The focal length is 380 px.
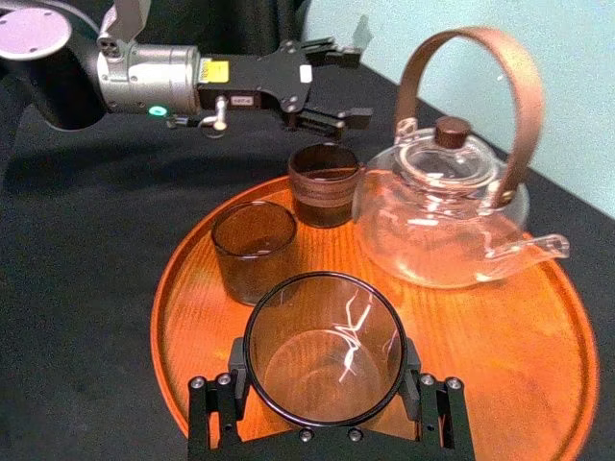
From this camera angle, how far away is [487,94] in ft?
1.644

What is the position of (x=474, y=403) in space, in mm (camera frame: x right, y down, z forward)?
(108, 110, 246)

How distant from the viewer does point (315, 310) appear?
0.195 m

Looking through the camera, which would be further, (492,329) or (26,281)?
(26,281)

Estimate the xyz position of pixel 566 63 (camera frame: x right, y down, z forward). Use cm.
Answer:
(27.3, -18.4, 39.9)

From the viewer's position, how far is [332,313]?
0.642ft

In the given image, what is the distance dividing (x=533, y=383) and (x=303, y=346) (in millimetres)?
171

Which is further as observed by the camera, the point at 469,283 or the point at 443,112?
the point at 443,112

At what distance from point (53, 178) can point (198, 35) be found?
0.607 meters

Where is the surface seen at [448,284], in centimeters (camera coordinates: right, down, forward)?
(11.1, 3.9, 30.3)

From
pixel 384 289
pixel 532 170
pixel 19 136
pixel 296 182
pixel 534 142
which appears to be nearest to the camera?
pixel 534 142

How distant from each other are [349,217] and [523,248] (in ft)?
0.531

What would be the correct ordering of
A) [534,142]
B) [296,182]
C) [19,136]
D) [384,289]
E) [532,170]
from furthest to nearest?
[19,136] → [532,170] → [296,182] → [384,289] → [534,142]

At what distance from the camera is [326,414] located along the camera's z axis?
0.591 feet

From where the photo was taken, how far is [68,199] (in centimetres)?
42.8

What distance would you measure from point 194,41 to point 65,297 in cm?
78.6

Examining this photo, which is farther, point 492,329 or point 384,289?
point 384,289

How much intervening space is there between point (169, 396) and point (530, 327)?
265mm

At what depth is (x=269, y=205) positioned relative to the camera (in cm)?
31.6

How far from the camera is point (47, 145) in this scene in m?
0.524

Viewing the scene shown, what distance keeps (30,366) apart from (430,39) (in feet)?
1.243

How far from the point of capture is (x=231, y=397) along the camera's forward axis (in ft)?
0.485

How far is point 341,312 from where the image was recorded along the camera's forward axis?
194mm
